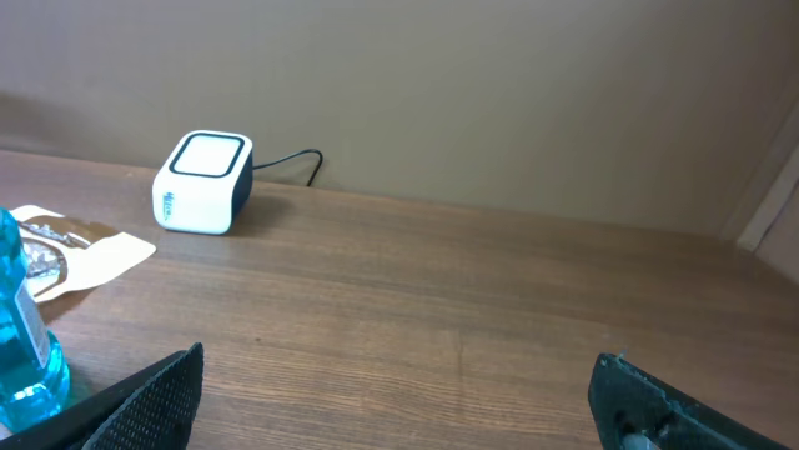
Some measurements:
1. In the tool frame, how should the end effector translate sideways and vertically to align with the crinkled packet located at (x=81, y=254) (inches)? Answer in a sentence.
To line the gripper up with the crinkled packet located at (x=81, y=254) in its own frame, it should move 12.0 in left and 4.6 in down.
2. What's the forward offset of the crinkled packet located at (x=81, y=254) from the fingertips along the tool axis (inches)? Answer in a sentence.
The forward distance from the fingertips along the approach axis to the crinkled packet located at (x=81, y=254) is 10.5 in.
